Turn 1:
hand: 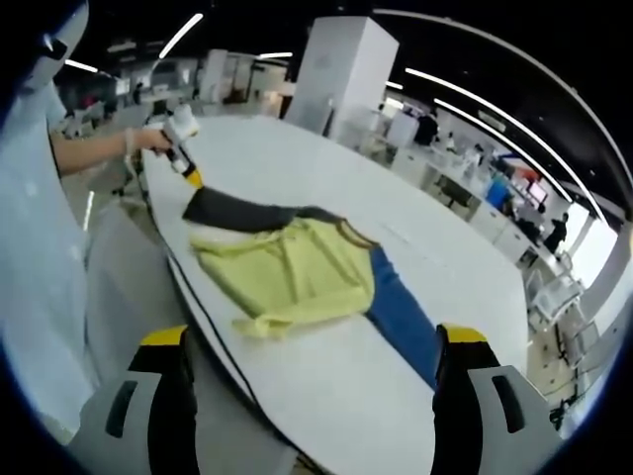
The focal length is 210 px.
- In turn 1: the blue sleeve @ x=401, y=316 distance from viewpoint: 0.381 m.
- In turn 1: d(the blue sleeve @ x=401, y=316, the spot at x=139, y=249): 0.569 m.
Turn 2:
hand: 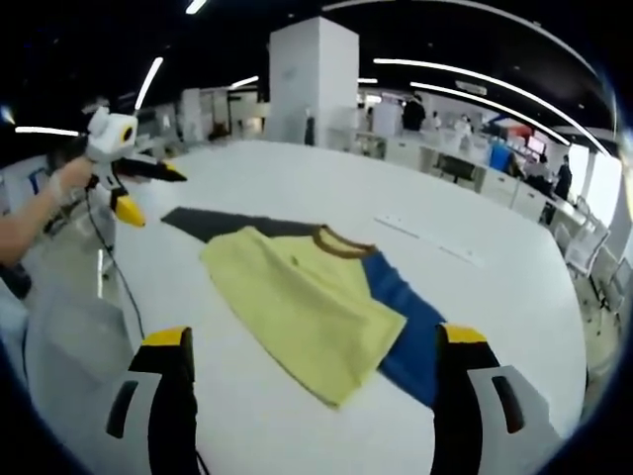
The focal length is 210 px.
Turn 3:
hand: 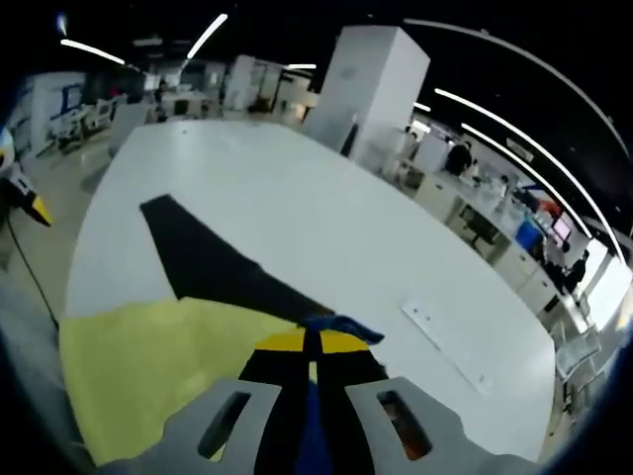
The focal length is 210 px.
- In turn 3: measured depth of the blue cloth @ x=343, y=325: 0.125 m.
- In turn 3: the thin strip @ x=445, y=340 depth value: 0.318 m.
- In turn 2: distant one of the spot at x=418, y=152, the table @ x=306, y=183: The spot at x=418, y=152.
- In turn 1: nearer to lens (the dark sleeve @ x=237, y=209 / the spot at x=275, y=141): The dark sleeve @ x=237, y=209.
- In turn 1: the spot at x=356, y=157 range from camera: 1.186 m.
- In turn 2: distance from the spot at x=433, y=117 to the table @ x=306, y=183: 6.616 m.
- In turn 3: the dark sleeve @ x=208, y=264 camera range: 0.323 m.
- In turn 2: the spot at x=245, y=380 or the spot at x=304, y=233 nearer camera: The spot at x=245, y=380.
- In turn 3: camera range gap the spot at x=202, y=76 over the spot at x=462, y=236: 1.022 m.
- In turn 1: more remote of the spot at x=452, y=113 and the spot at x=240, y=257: The spot at x=452, y=113.
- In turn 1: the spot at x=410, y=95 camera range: 5.179 m.
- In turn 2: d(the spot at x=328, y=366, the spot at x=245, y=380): 0.101 m.
